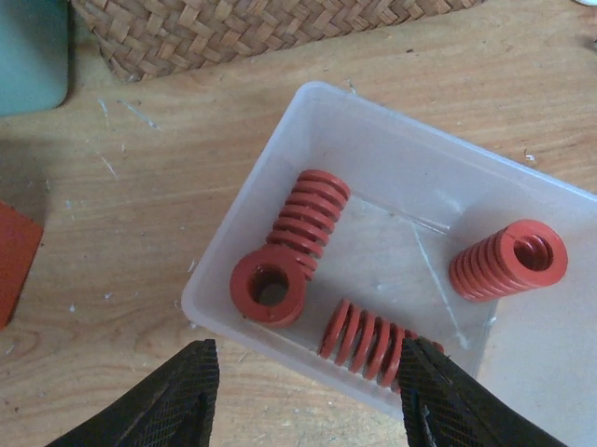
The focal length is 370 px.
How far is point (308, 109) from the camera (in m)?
0.158
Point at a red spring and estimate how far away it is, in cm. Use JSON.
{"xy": [520, 258], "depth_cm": 16.4}
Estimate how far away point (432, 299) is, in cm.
19.8
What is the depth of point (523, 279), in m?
0.149
